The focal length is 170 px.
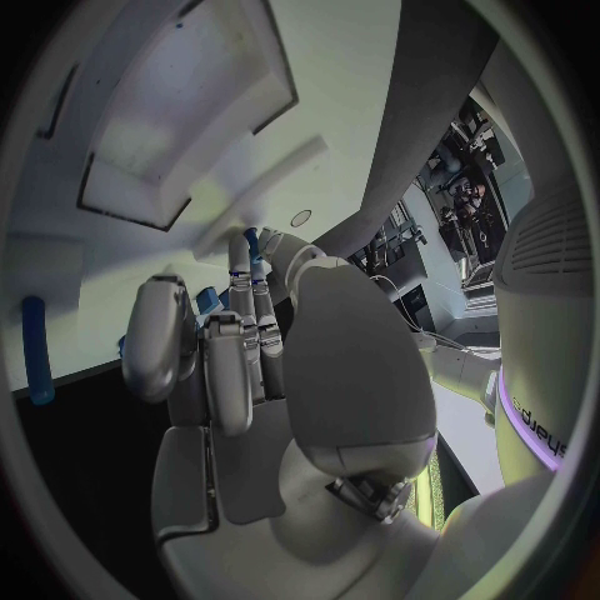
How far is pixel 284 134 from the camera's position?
0.071 meters

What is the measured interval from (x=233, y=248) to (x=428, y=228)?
312.8cm

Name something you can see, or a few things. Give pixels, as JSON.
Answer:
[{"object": "blue peg", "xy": [36, 350]}]

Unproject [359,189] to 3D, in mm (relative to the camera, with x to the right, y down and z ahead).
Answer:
(74, -102, 171)

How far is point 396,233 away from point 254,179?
1493 mm

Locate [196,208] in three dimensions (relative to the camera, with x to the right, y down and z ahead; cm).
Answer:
(-5.6, -4.1, 8.0)

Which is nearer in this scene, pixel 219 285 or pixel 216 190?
pixel 216 190

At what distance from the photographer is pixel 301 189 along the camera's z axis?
111 millimetres

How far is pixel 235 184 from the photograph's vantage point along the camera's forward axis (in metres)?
0.083

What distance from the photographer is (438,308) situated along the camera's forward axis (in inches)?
85.87

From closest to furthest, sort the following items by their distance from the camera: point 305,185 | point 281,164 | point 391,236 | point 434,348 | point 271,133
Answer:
point 271,133
point 281,164
point 305,185
point 434,348
point 391,236

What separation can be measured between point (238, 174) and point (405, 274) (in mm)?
1535

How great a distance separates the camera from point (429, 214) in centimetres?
212.0

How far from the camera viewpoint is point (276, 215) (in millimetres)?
125

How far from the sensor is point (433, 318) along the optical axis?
221.5cm

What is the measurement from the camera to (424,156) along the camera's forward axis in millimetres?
162

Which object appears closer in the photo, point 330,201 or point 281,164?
point 281,164

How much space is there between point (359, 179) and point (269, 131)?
12.0cm
